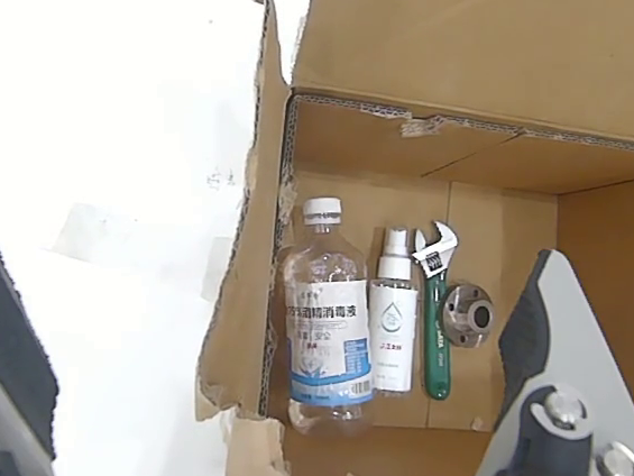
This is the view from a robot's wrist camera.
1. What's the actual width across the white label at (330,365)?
roughly 5.7 cm
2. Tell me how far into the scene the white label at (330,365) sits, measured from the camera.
roughly 39.1 cm
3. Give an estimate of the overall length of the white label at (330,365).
roughly 9.0 cm
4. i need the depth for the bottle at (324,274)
roughly 40.4 cm
